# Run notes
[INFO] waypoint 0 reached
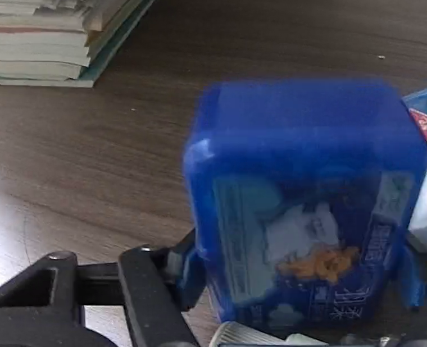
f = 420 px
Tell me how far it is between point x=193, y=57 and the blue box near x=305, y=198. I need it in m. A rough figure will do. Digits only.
0.21
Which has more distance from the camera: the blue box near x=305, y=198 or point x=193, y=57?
point x=193, y=57
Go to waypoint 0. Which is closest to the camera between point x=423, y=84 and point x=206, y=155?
point x=206, y=155
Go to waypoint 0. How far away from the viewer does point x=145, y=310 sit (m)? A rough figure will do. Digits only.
0.08
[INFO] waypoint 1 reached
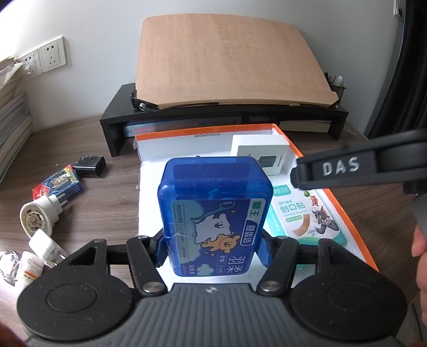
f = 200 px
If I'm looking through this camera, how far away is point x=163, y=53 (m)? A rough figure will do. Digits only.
0.30
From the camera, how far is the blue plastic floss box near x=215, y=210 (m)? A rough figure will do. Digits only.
0.10
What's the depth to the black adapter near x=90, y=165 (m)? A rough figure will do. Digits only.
0.27
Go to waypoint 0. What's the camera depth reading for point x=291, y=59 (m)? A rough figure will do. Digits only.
0.27
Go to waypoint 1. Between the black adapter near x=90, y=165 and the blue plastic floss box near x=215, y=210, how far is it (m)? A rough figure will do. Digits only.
0.27
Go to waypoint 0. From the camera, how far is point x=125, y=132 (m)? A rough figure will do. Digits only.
0.24
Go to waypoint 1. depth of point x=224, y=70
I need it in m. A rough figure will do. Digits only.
0.31
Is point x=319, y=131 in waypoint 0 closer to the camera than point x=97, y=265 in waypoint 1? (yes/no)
no
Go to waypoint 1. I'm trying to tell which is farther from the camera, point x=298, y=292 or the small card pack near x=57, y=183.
small card pack near x=57, y=183
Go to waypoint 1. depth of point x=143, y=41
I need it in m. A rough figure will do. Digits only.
0.30
